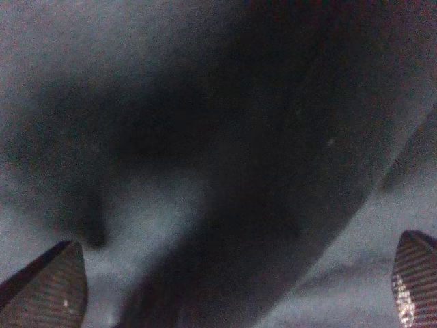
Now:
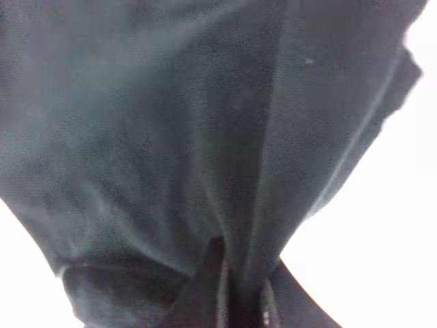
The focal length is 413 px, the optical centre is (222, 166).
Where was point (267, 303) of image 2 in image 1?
on the gripper
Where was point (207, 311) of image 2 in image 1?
on the gripper
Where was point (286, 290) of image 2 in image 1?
on the gripper
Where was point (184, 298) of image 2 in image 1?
on the gripper
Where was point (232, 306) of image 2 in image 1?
moved
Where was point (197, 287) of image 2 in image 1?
on the gripper
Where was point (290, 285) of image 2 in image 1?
on the gripper
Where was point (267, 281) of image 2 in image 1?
on the gripper
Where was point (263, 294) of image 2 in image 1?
on the gripper
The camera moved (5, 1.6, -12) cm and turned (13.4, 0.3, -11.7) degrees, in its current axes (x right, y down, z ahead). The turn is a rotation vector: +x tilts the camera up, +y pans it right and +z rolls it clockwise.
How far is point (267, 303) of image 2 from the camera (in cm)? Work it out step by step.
In image 1: it moves with the camera, so can't triangulate
Estimated depth ≈ 9.2 cm
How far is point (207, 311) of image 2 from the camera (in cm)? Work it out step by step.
In image 1: it moves with the camera, so can't triangulate
Estimated depth ≈ 8.4 cm
